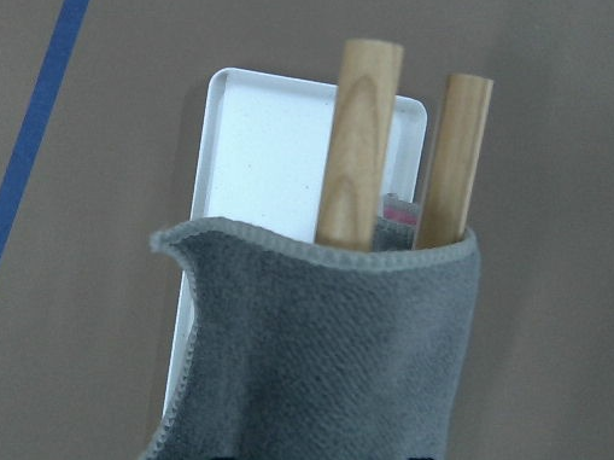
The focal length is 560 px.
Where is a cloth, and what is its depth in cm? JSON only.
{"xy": [325, 357], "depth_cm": 13.8}
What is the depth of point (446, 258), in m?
0.145
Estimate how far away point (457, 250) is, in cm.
15.1
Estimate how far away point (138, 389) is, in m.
0.272
